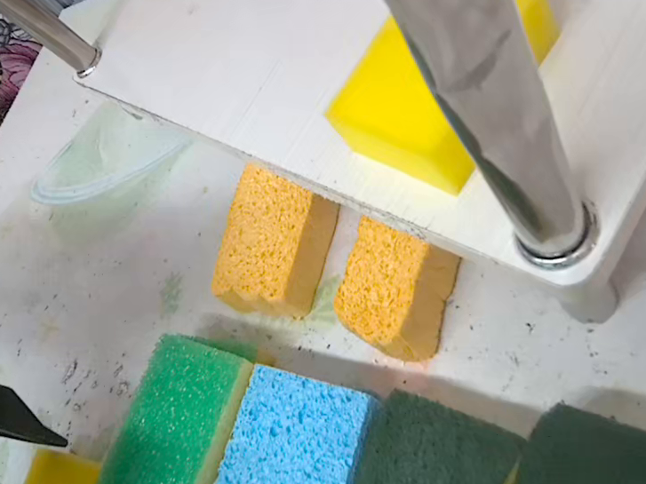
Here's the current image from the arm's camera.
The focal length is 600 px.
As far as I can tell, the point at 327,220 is 360 mm from the camera.
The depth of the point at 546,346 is 277 mm.
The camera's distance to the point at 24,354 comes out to 516 mm.
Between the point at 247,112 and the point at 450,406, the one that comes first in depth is the point at 450,406.
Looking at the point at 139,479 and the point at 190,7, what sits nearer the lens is the point at 139,479.
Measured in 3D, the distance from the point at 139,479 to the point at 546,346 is 219 mm.
